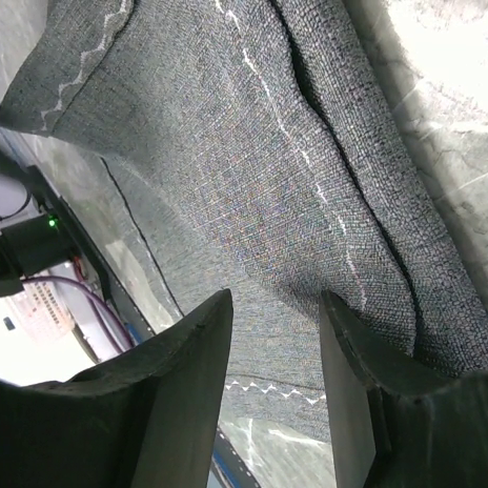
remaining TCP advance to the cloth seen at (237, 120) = 4.4 cm
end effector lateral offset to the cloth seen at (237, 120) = 1.3 cm to the left
